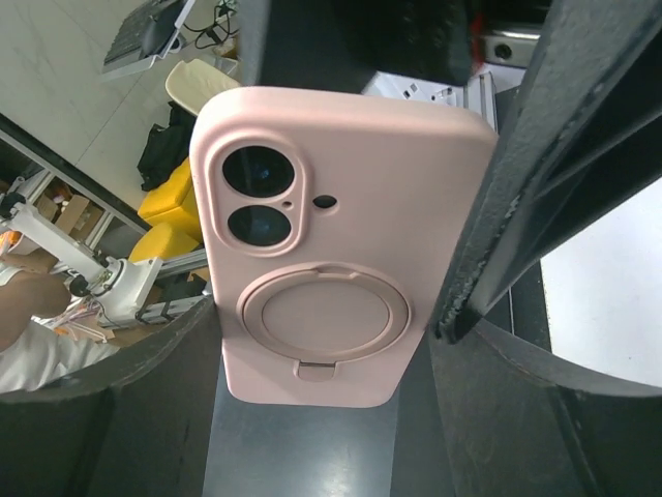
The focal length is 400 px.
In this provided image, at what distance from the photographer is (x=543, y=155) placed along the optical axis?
6.8cm

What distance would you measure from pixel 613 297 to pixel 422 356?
0.684 ft

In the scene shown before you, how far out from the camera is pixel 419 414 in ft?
1.45

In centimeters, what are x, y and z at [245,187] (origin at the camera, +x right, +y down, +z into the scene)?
(-2.0, -1.6, 9.5)

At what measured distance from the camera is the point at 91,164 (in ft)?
7.82

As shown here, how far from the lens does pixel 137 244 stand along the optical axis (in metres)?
2.42

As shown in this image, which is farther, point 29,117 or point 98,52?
point 98,52

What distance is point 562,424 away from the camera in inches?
2.47

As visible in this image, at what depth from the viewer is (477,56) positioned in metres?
0.13

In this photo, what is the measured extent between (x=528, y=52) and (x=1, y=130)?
2703mm

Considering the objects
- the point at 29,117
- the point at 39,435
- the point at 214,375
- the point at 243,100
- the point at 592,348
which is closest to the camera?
the point at 39,435

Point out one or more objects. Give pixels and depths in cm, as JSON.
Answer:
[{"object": "phone", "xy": [331, 239], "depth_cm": 10.8}]

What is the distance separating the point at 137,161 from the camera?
101.66 inches

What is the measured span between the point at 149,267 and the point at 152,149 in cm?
190.9

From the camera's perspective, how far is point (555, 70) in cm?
6.0

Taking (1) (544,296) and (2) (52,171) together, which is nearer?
(1) (544,296)

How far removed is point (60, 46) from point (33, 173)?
2.446ft

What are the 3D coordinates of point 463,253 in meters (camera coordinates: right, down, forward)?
(0.027, 0.000, 0.081)
